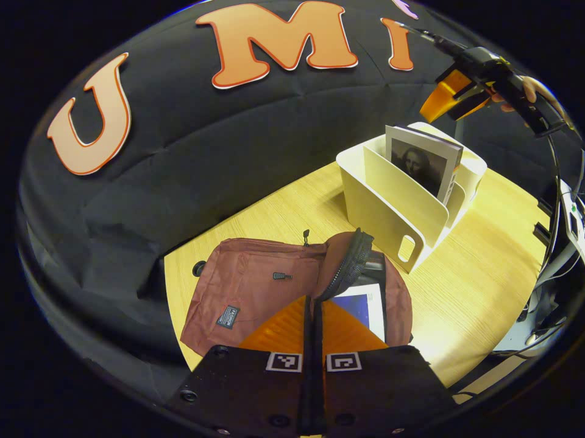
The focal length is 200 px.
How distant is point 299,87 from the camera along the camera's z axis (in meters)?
0.350

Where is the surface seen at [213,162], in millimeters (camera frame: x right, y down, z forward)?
(-182, -146, 405)

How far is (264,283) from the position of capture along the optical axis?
1.061 ft

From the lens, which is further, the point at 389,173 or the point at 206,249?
the point at 206,249

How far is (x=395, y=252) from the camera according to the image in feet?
1.124

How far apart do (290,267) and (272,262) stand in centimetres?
3.4

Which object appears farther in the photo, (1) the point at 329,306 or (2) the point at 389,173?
(2) the point at 389,173

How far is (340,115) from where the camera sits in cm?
46.6

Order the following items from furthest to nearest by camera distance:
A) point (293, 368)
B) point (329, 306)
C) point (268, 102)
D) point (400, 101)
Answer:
point (400, 101), point (268, 102), point (329, 306), point (293, 368)

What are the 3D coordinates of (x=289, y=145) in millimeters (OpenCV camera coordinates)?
(-10, -222, 481)

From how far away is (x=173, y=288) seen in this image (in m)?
0.446

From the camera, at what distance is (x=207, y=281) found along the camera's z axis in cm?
32.9

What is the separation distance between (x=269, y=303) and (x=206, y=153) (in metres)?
0.368

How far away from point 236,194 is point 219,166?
11.7cm

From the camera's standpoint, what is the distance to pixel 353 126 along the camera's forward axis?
52.0cm

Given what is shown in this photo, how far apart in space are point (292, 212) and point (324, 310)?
0.426 metres

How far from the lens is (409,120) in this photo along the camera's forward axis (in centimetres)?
58.6
